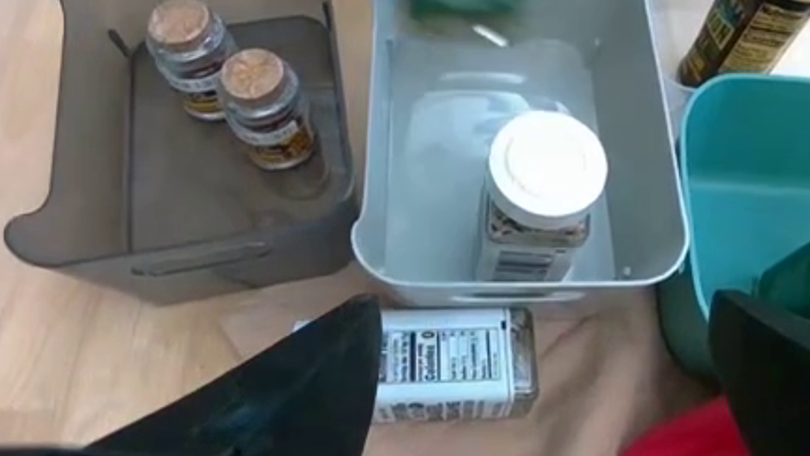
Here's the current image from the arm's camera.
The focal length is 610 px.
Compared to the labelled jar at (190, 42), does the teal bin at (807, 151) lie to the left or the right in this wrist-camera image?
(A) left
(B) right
B
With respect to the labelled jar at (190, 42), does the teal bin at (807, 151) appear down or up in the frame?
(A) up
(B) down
B
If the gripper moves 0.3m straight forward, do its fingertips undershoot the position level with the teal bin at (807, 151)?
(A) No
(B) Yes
A
